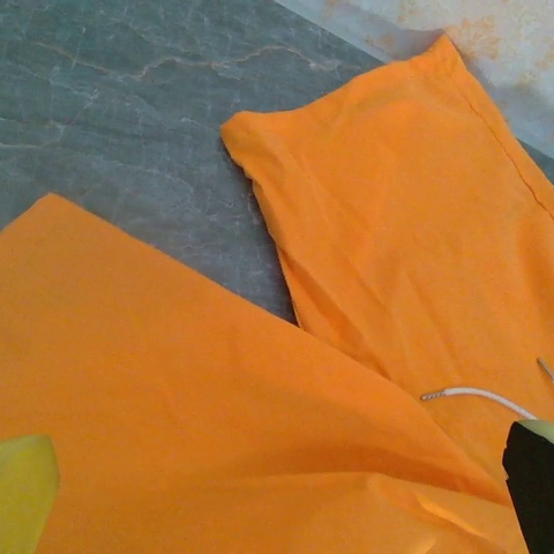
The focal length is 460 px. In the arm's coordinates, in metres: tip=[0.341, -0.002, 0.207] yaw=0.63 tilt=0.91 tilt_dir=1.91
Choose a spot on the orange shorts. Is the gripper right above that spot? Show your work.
Orange shorts: pixel (197, 416)
Going straight down, the gripper lands at: (171, 462)
Error right in the image ≈ 0.014 m
Error up in the image ≈ 0.026 m
Image right, in the arm's axes = (cos(yaw), sin(yaw)) = (cos(0.63), sin(0.63)) = (0.808, 0.589)
Image up, in the arm's axes = (-sin(yaw), cos(yaw)) = (-0.589, 0.808)
Move = error right × image right + error up × image up = 0.014 × (0.808, 0.589) + 0.026 × (-0.589, 0.808) = (-0.004, 0.029) m
New position = tip + move = (0.341, -0.002) + (-0.004, 0.029) = (0.337, 0.027) m
Distance to move = √((-0.004)² + 0.029²) = 0.029 m
Lined up (within 0.02 m)? 0.029 ≥ 0.02, so no
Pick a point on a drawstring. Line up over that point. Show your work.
Drawstring: pixel (488, 395)
Going straight down, the gripper lands at: (171, 462)
Error right in the image ≈ 0.234 m
Error up in the image ≈ 0.046 m
Image right, in the arm's axes = (cos(yaw), sin(yaw)) = (cos(0.63), sin(0.63)) = (0.808, 0.589)
Image up, in the arm's axes = (-sin(yaw), cos(yaw)) = (-0.589, 0.808)
Move = error right × image right + error up × image up = 0.234 × (0.808, 0.589) + 0.046 × (-0.589, 0.808) = (0.162, 0.175) m
New position = tip + move = (0.341, -0.002) + (0.162, 0.175) = (0.503, 0.173) m
Distance to move = √(0.162² + 0.175²) = 0.238 m
Lined up to begin with (within 0.02 m)? 0.238 ≥ 0.02, so no
